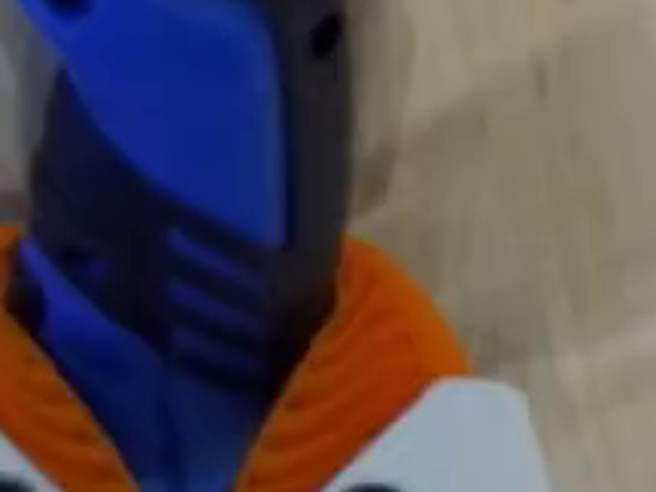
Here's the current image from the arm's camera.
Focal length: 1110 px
The spot at column 107, row 423: less than 20 cm from camera?
Yes
Distance from camera to the spot at column 123, row 344: does it exceed 10 cm?
Yes
Which has more distance from the camera: the spot at column 496, row 393 or the spot at column 454, row 110?
spot at column 454, row 110
The spot at column 542, row 444 is how far from the camera, in centimeters? Leave out the unit.
24.4
